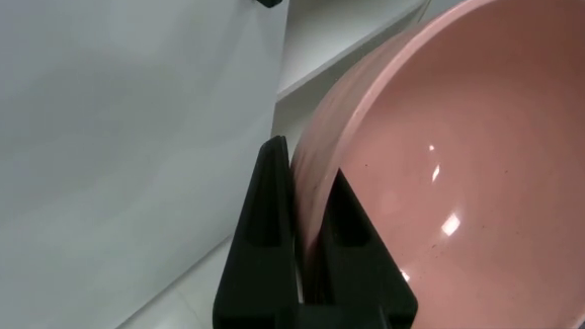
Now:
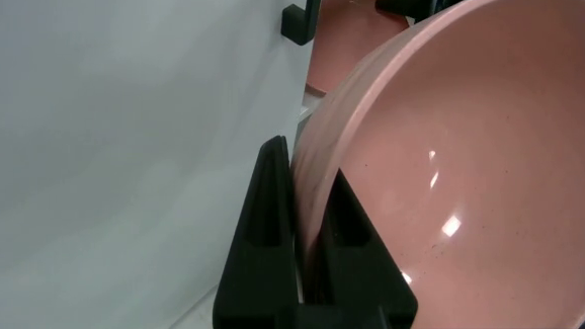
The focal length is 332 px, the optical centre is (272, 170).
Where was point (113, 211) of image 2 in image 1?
[69, 159]
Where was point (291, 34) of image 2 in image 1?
out of view
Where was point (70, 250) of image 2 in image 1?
[23, 195]
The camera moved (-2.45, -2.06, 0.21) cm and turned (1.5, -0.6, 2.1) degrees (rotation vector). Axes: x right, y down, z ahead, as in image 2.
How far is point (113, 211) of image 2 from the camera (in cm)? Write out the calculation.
Same point in image 1: (69, 159)
Lens distortion: small
With the camera's turn undone = (69, 159) rotated by (-1.5, 0.6, -2.1) degrees = (74, 175)
Parallax in x = 74 - 113 = -39 px
Pixels from centre = 74 - 272 = -198 px
Depth = (focal length · move right - pixels from centre · move ahead) / parallax = (332 · (-2.45) - (-198) · 0.21) / (-39) = (-813.4 - (-41.58)) / (-39) = -771.82 / (-39) = 19.8 cm
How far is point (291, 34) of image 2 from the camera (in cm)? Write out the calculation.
Same point in image 1: out of view, so can't triangulate
Depth by eye ≈ 22.8 cm
